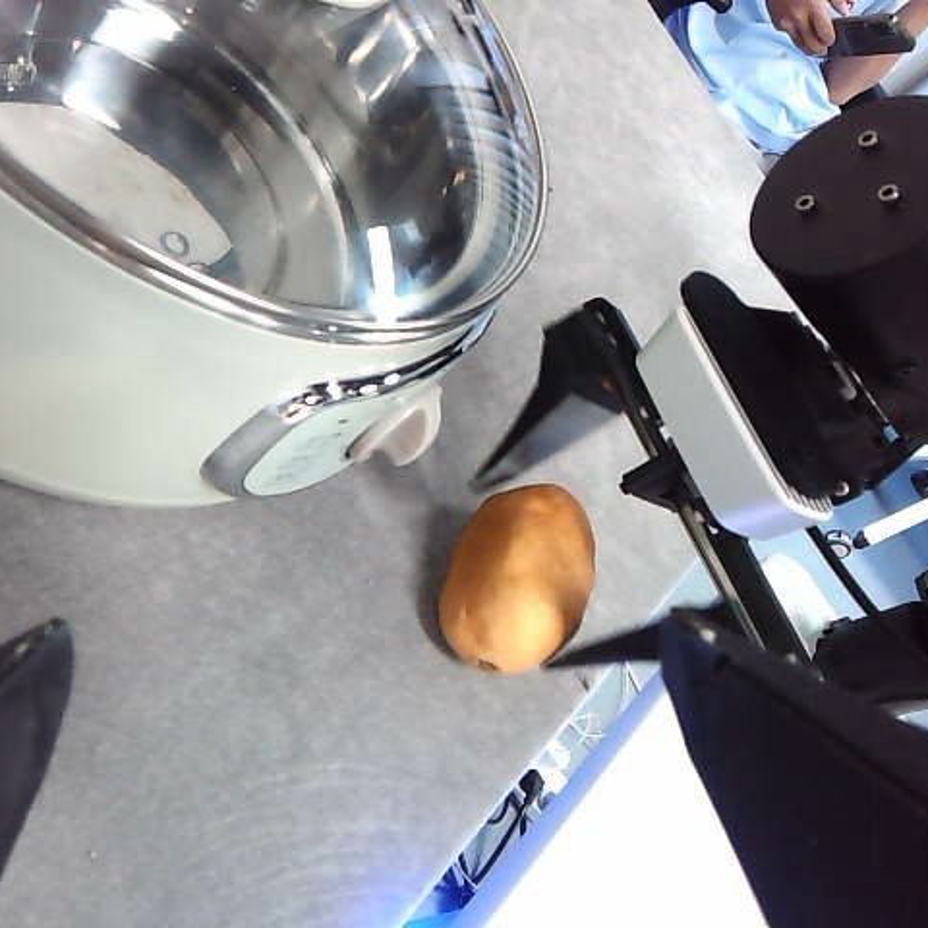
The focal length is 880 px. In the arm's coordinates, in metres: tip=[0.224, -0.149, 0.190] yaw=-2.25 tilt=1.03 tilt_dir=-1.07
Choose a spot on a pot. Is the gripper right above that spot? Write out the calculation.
Pot: pixel (213, 290)
Spot straight below the gripper: (40, 832)
Gap right in the image ≈ -0.016 m (measured parallel to the ground, though from here the point appears right of the landing spot)
Gap up in the image ≈ 0.098 m
Image right, in the arm's axes = (cos(yaw), sin(yaw)) = (cos(-2.25), sin(-2.25)) = (-0.628, -0.778)
Image up, in the arm's axes = (-sin(yaw), cos(yaw)) = (0.778, -0.628)
Move = gap right · image right + gap up · image up = -0.016 · (-0.628, -0.778) + 0.098 · (0.778, -0.628) = (0.086, -0.049) m
New position = tip + move = (0.224, -0.149) + (0.086, -0.049) = (0.310, -0.198) m
Length of the move = √(0.086² + (-0.049)²) = 0.099 m
Lined up (within 0.02 m)? 0.099 ≥ 0.02, so no
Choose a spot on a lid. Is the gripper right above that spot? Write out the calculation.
Lid: pixel (318, 169)
Spot straight below the gripper: (40, 832)
Gap right in the image ≈ 0.050 m
Gap up in the image ≈ 0.264 m
Image right, in the arm's axes = (cos(yaw), sin(yaw)) = (cos(-2.25), sin(-2.25)) = (-0.628, -0.778)
Image up, in the arm's axes = (-sin(yaw), cos(yaw)) = (0.778, -0.628)
Move = gap right · image right + gap up · image up = 0.050 · (-0.628, -0.778) + 0.264 · (0.778, -0.628) = (0.174, -0.205) m
New position = tip + move = (0.224, -0.149) + (0.174, -0.205) = (0.398, -0.354) m
Length of the move = √(0.174² + (-0.205)²) = 0.269 m
Lined up (within 0.02 m)? 0.269 ≥ 0.02, so no
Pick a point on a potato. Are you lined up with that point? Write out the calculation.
Potato: pixel (519, 580)
Spot straight below the gripper: (40, 832)
Gap right in the image ≈ 0.164 m
Gap up in the image ≈ 0.104 m
Image right, in the arm's axes = (cos(yaw), sin(yaw)) = (cos(-2.25), sin(-2.25)) = (-0.628, -0.778)
Image up, in the arm's axes = (-sin(yaw), cos(yaw)) = (0.778, -0.628)
Move = gap right · image right + gap up · image up = 0.164 · (-0.628, -0.778) + 0.104 · (0.778, -0.628) = (-0.022, -0.193) m
New position = tip + move = (0.224, -0.149) + (-0.022, -0.193) = (0.202, -0.342) m
Length of the move = √((-0.022)² + (-0.193)²) = 0.194 m
Lined up (within 0.02 m)? 0.194 ≥ 0.02, so no
